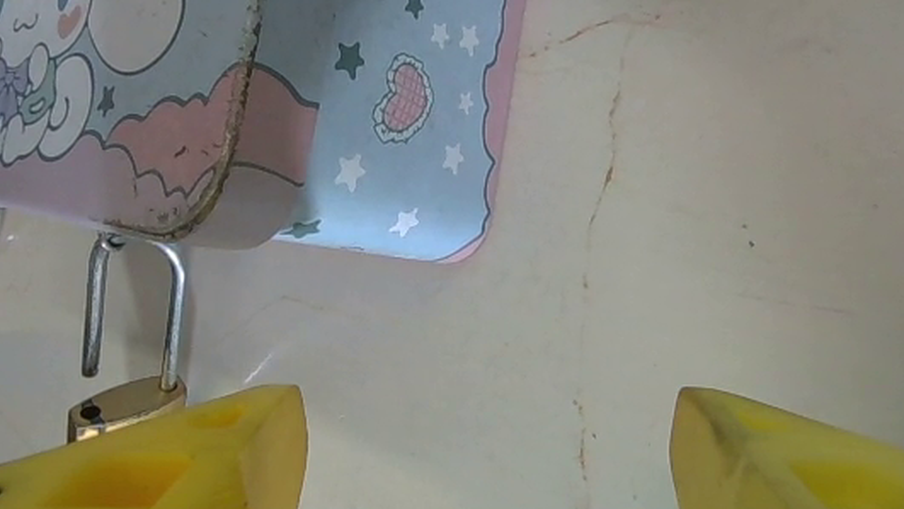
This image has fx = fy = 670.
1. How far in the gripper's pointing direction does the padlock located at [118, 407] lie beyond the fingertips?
About 6.5 centimeters
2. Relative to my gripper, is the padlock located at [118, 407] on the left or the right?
Left
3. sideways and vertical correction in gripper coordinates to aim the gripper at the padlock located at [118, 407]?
10.2 centimeters to the left; 6.6 centimeters down
